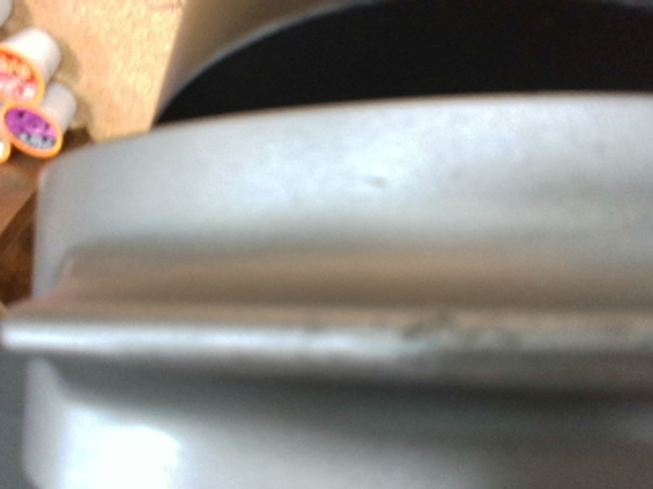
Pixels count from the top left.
Prompt: Guess how far the point at (152, 56) is from the lens. Report lengths in inches.
Response: 19.2

Prompt: Estimate depth: the point at (17, 416). Report lengths in inches.
Response: 20.7

Prompt: how far away is the point at (19, 66) from the camera in this shot
Report lengths in inches.
Response: 18.4

Prompt: From where this photo was taken, how far away is the point at (9, 43) in inches?
Response: 18.2

Prompt: Check whether the distance from the camera to the point at (29, 249) exceeds 8.6 inches.
Response: yep

Prompt: Is the point at (33, 198) nearer than 10 inches to the camera or not?
Response: nope

Prompt: Please estimate how far the point at (33, 198) lies from the point at (17, 416). Report lengths in inches.
Response: 7.3

Prompt: How far away does the point at (62, 76) sit from the point where this was shot in inches?
Response: 20.4

